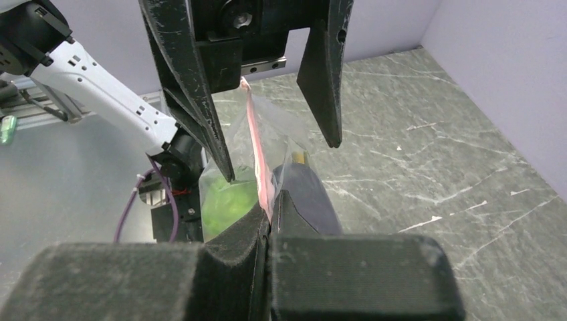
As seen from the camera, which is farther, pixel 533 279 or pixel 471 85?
pixel 471 85

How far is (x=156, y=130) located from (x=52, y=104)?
1.538ft

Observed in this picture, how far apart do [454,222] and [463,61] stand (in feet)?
1.518

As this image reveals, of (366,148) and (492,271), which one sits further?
(366,148)

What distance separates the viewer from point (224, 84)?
0.754 feet

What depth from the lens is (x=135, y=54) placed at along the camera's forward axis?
0.670 m

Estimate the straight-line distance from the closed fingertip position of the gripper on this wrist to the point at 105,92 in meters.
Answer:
0.396

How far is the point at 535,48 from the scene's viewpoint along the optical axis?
0.605 meters

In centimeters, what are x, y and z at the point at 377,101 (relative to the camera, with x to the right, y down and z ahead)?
(23.4, -15.3, 76.5)

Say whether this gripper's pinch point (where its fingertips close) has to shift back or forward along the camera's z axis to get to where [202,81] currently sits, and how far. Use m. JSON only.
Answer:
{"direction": "forward", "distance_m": 0.022}

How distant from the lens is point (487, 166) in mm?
655

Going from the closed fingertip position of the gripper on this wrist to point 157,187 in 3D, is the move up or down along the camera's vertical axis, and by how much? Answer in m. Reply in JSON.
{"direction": "down", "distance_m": 0.041}

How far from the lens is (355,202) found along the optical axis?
60.1 centimetres

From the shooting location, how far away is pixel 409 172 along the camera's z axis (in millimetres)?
643

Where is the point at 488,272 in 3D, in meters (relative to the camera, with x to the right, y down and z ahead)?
(0.366, 0.208, 0.526)

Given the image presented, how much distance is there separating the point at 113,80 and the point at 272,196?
1.381 feet

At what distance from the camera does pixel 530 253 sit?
1.794ft

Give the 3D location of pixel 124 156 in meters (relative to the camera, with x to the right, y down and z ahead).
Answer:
(-0.374, -0.005, 0.655)

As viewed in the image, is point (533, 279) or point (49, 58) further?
point (533, 279)

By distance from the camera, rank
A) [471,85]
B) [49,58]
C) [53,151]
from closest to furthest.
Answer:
[49,58] < [53,151] < [471,85]

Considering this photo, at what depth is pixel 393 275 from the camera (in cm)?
3.1

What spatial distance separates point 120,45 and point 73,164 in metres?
0.285

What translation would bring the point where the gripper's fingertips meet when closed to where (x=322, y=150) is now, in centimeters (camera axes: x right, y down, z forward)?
(8.4, -3.8, 52.5)

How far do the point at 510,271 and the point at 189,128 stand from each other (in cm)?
61.8

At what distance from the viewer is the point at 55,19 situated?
1.222 feet

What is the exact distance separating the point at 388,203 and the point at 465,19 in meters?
0.541

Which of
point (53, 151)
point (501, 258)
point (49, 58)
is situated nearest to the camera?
point (49, 58)
